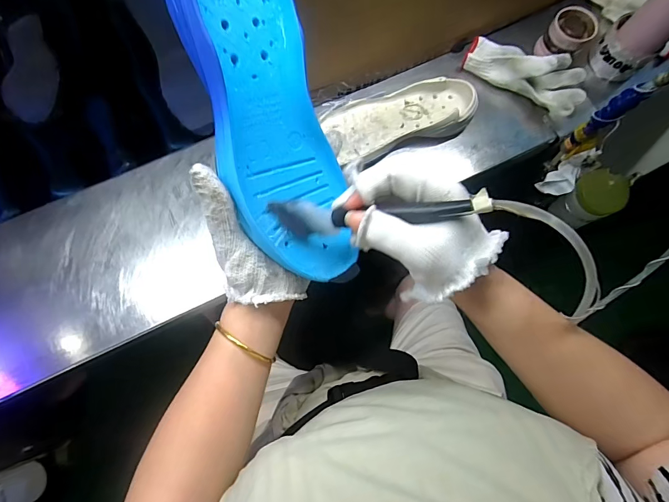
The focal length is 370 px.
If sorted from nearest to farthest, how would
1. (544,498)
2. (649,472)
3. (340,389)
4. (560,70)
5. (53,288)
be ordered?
1. (544,498)
2. (649,472)
3. (340,389)
4. (53,288)
5. (560,70)

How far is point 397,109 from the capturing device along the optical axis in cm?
58.1

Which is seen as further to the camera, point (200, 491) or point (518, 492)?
point (200, 491)

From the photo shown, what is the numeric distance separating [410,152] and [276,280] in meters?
0.367

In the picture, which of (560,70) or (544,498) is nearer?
(544,498)

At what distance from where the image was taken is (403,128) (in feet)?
1.876

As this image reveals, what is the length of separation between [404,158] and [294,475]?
0.473 metres

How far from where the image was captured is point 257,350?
31.6cm

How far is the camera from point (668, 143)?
83.8 cm

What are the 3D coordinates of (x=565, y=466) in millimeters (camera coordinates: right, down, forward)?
(129, 120, 208)

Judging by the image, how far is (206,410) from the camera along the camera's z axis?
289 millimetres

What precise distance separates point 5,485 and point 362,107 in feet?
2.560

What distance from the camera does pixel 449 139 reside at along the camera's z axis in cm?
59.4

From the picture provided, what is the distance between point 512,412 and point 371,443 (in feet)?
0.339

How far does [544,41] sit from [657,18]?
144mm

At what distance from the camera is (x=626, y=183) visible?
0.618 m

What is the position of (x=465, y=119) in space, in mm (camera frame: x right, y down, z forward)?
(197, -198, 559)

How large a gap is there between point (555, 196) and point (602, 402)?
50.2 centimetres

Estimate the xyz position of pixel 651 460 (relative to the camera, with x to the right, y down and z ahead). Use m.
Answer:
(0.218, 0.144, 0.255)

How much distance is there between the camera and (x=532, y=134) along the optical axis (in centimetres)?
61.7

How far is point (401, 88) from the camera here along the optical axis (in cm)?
57.9

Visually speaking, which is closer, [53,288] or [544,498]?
[544,498]

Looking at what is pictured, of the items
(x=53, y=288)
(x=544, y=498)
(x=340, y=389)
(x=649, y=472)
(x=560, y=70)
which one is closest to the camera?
(x=544, y=498)
